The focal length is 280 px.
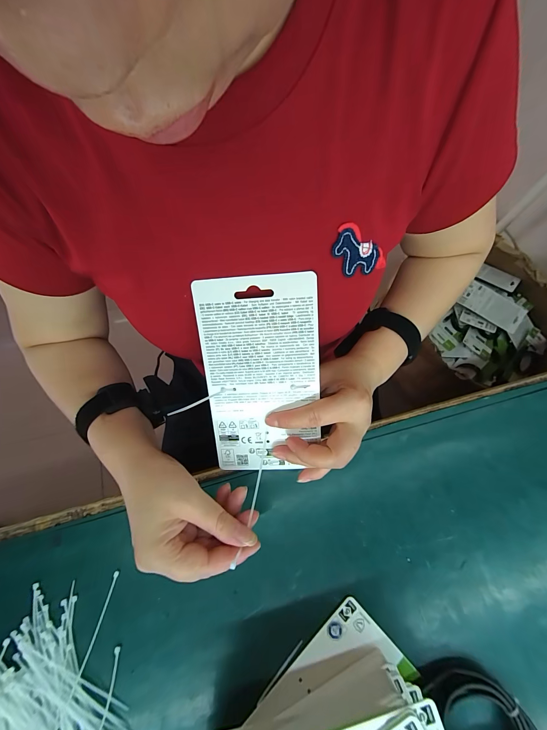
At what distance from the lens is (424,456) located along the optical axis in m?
0.308

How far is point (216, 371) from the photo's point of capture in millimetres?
243

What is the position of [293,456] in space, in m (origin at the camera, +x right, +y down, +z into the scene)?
(0.017, 0.081, 0.242)

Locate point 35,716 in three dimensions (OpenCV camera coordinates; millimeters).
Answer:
(-212, 313, 245)

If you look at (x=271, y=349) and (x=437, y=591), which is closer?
(x=271, y=349)

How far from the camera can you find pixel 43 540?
0.294 meters

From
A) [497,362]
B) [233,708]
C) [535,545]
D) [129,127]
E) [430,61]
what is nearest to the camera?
[129,127]

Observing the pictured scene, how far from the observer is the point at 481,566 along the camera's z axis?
0.276 meters

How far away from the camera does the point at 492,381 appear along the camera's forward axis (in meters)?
0.839

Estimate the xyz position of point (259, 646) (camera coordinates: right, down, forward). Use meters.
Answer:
(-0.013, 0.271, 0.264)

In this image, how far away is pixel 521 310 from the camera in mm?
815

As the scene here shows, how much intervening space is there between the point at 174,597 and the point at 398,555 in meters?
0.231

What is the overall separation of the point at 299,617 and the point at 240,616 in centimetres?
5.8

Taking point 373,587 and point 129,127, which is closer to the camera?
point 129,127

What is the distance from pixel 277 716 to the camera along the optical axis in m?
0.248

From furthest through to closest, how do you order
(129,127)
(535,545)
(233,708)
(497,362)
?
(497,362), (535,545), (233,708), (129,127)

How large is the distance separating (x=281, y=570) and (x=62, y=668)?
8.60 inches

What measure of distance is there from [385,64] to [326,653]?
0.449m

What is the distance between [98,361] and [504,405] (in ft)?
1.547

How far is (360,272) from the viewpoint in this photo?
22.1 cm

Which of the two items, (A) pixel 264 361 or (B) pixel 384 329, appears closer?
(A) pixel 264 361

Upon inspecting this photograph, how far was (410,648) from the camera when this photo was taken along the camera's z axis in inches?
10.25

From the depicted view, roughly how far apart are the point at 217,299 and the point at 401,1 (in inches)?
7.38
